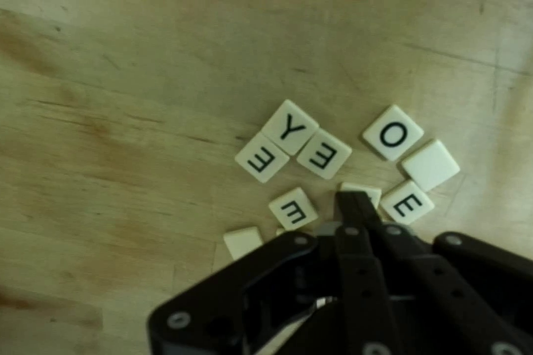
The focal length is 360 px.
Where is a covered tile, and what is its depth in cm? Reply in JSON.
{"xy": [371, 190], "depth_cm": 17.1}
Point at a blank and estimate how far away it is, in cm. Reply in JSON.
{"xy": [431, 165], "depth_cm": 16.2}
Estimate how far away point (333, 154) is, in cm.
16.2
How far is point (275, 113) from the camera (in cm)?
15.8
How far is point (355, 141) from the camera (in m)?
0.162
